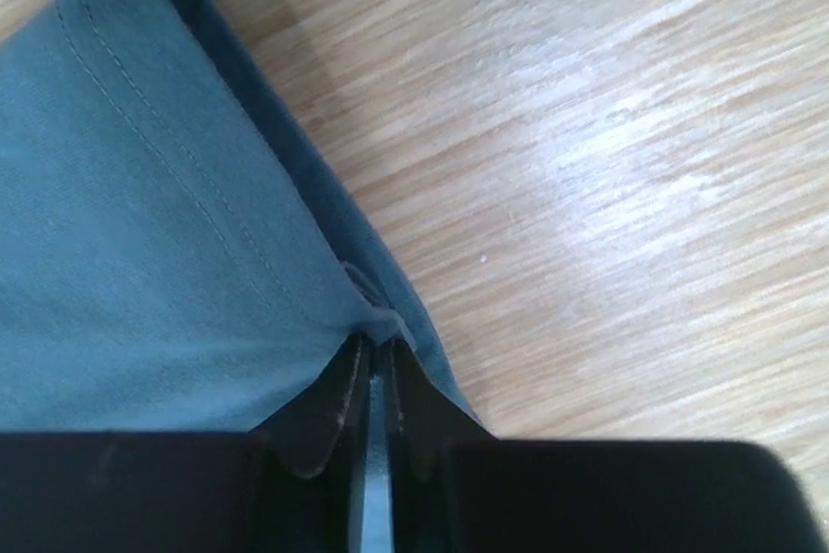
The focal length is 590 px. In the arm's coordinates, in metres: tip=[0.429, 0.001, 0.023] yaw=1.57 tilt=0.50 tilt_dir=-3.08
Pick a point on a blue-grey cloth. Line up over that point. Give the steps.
Blue-grey cloth: pixel (139, 254)
Where the gripper would land: (374, 347)
Offset right in the picture ~ -0.059 m
Offset up in the picture ~ 0.024 m
Picture right, in the arm's axes = (cos(yaw), sin(yaw)) = (cos(1.57), sin(1.57)) = (0.001, 1.000)
Picture up, in the arm's axes = (-sin(yaw), cos(yaw)) = (-1.000, 0.001)
Move = offset right * picture right + offset up * picture up = -0.059 * (0.001, 1.000) + 0.024 * (-1.000, 0.001) = (-0.024, -0.059) m
New position = tip + move = (0.429, 0.001) + (-0.024, -0.059) = (0.405, -0.058) m
Length of the move = sqrt((-0.024)**2 + (-0.059)**2) = 0.064 m
Lined up before moving (within 0.02 m)? 0.064 >= 0.02, so no
